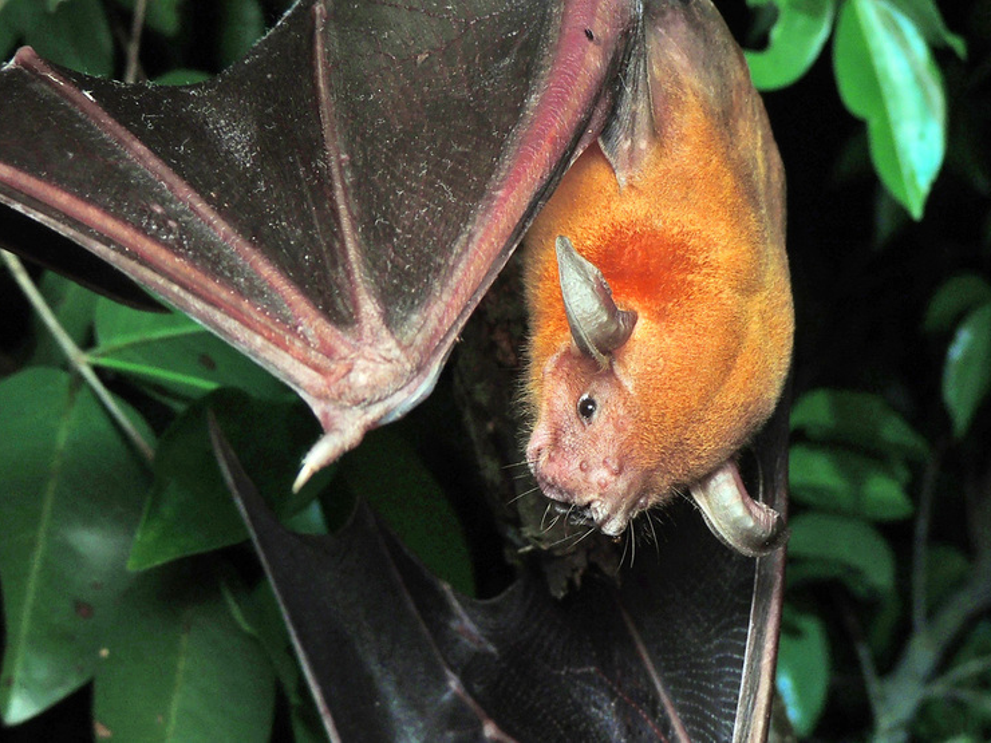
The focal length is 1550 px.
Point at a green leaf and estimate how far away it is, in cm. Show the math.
Location: (50, 529)
Opposite edges: (46, 368), (56, 700)
Apparent span = √((56 - 46)² + (700 - 368)²) = 332 px
Real span ≈ 6.4 cm
Distance from the camera = focal length × real span / apparent span = 1550 × 6.4 / 332 = 29.9 cm
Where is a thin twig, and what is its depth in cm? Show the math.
Location: (78, 356)
Opposite edges: (0, 251), (150, 461)
Apparent span = √((150 - 0)² + (461 - 251)²) = 258 px
Real span ≈ 5.2 cm
Distance from the camera = focal length × real span / apparent span = 1550 × 5.2 / 258 = 31.2 cm
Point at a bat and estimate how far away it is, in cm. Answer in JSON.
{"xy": [429, 190], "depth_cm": 27.1}
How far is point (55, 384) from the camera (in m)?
0.31
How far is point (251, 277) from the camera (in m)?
0.26
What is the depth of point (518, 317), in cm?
31.2
